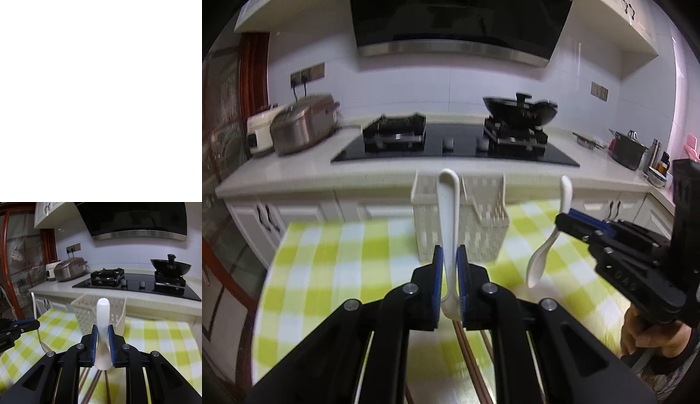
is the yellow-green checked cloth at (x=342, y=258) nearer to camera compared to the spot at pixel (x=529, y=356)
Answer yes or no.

No

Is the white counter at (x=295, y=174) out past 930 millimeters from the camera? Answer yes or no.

No

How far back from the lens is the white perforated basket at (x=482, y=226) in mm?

286

